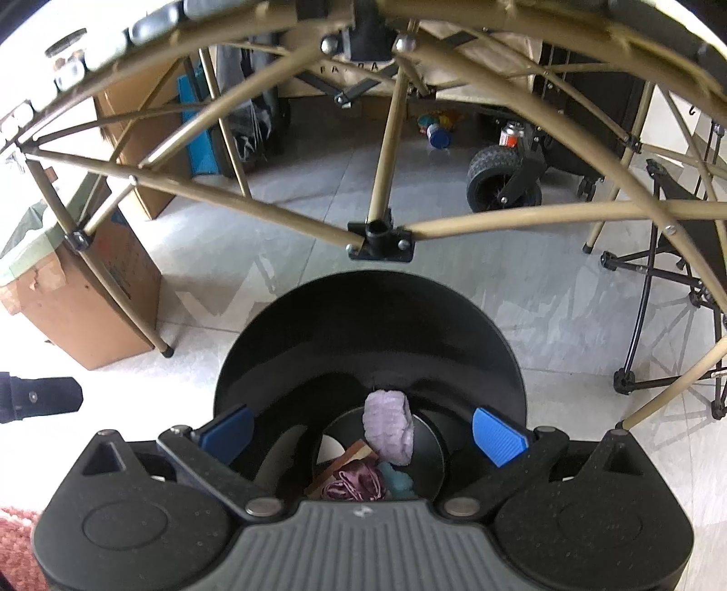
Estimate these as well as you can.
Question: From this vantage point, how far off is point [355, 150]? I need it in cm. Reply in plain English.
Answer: The camera is separated from point [355, 150] by 92.8 centimetres.

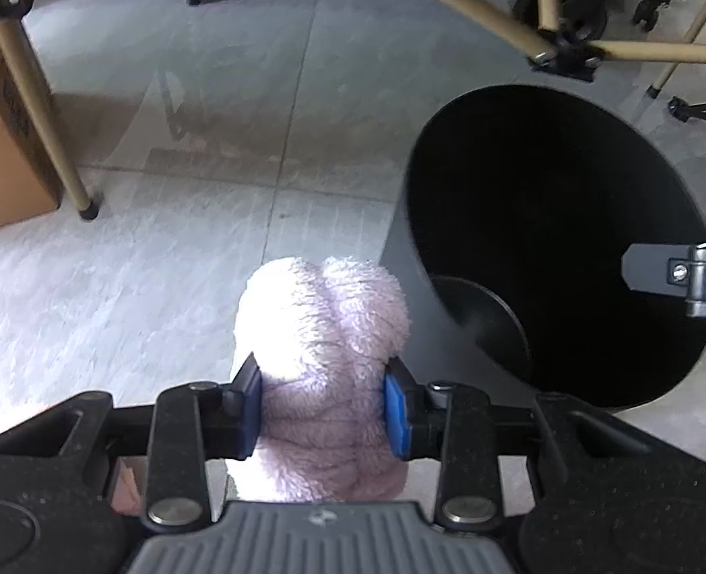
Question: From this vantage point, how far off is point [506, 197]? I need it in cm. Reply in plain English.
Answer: The camera is separated from point [506, 197] by 41.7 centimetres.

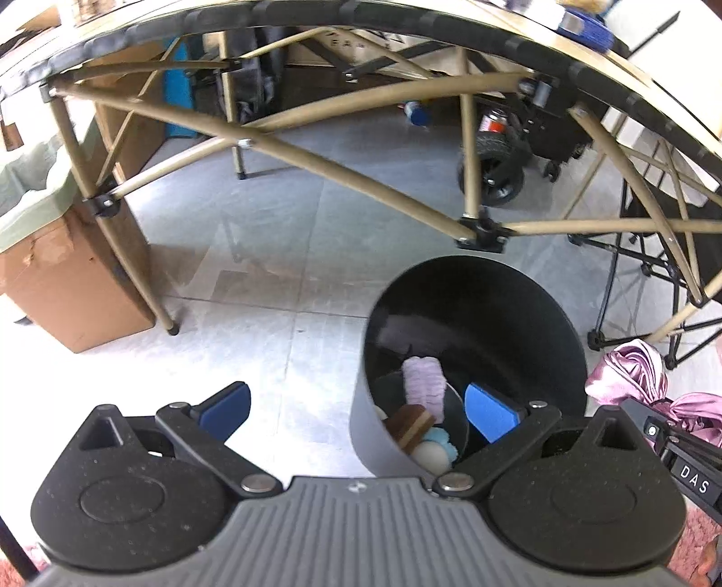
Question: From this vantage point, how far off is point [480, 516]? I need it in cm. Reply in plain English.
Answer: The camera is separated from point [480, 516] by 5.0 centimetres.

